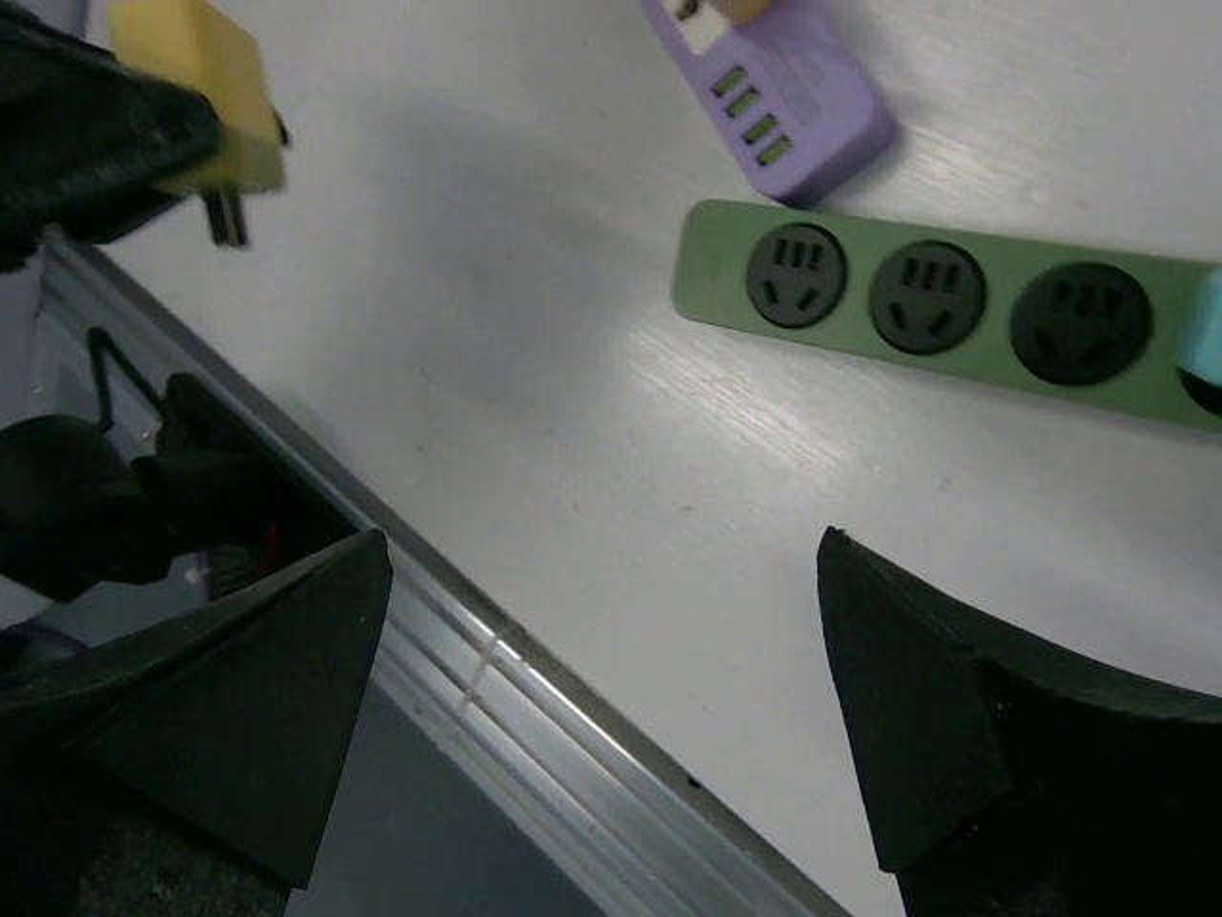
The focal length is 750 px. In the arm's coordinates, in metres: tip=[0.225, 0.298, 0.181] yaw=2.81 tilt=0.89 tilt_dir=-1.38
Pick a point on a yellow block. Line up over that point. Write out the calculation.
Yellow block: at (172, 39)
Where the gripper would land: (844, 449)
Error right in the picture ≈ -0.125 m
Error up in the picture ≈ 0.118 m
Picture right, in the arm's axes = (cos(yaw), sin(yaw)) = (cos(2.81), sin(2.81)) = (-0.946, 0.326)
Picture up, in the arm's axes = (-sin(yaw), cos(yaw)) = (-0.326, -0.946)
Move = error right × picture right + error up × picture up = -0.125 × (-0.946, 0.326) + 0.118 × (-0.326, -0.946) = (0.080, -0.152) m
Target = tip + move = (0.225, 0.298) + (0.080, -0.152) = (0.305, 0.146) m
Distance to move = √(0.080² + (-0.152)²) = 0.172 m
Lined up already (within 0.02 m)? 0.172 ≥ 0.02, so no
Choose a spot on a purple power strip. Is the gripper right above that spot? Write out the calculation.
Purple power strip: at (795, 106)
Where the gripper would land: (844, 449)
Error right in the picture ≈ -0.012 m
Error up in the picture ≈ 0.122 m
Picture right, in the arm's axes = (cos(yaw), sin(yaw)) = (cos(2.81), sin(2.81)) = (-0.946, 0.326)
Picture up, in the arm's axes = (-sin(yaw), cos(yaw)) = (-0.326, -0.946)
Move = error right × picture right + error up × picture up = -0.012 × (-0.946, 0.326) + 0.122 × (-0.326, -0.946) = (-0.028, -0.119) m
Target = tip + move = (0.225, 0.298) + (-0.028, -0.119) = (0.197, 0.179) m
Distance to move = √((-0.028)² + (-0.119)²) = 0.122 m
Lined up (within 0.02 m)? 0.122 ≥ 0.02, so no
